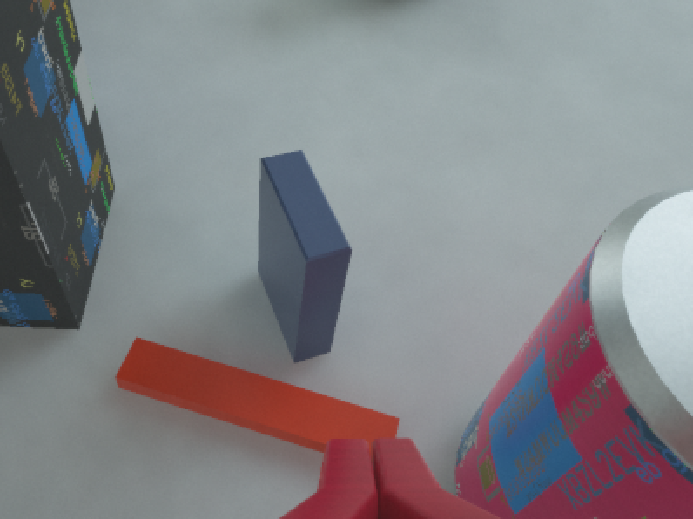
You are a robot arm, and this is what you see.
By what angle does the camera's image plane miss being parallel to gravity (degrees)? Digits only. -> 54
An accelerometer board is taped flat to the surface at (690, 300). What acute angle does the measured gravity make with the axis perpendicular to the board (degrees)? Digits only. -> 0
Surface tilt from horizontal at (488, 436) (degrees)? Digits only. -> 90
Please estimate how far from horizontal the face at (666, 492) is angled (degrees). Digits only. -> 90
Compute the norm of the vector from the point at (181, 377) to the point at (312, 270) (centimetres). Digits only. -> 6.3
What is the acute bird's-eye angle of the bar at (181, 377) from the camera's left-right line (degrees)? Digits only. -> 14
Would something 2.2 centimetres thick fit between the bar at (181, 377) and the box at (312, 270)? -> No.
